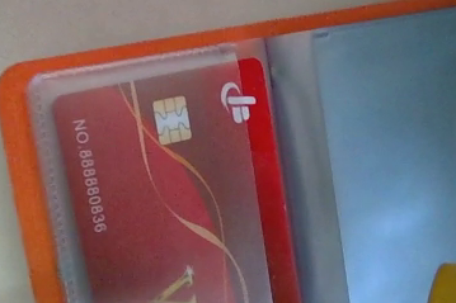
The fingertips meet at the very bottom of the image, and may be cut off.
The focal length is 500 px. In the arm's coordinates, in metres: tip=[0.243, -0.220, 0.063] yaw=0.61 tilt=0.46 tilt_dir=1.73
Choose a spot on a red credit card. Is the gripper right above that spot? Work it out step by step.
Red credit card: pixel (167, 192)
Going straight down, the gripper lands at: (152, 242)
Gap right in the image ≈ 0.004 m
Gap up in the image ≈ 0.012 m
Image right, in the arm's axes = (cos(yaw), sin(yaw)) = (cos(0.61), sin(0.61)) = (0.820, 0.573)
Image up, in the arm's axes = (-sin(yaw), cos(yaw)) = (-0.573, 0.820)
Move = gap right * image right + gap up * image up = 0.004 * (0.820, 0.573) + 0.012 * (-0.573, 0.820) = (-0.004, 0.012) m
New position = tip + move = (0.243, -0.220) + (-0.004, 0.012) = (0.239, -0.208) m
Distance to move = sqrt((-0.004)^2 + 0.012^2) = 0.013 m
Lined up (within 0.02 m)? 0.013 < 0.02, so yes
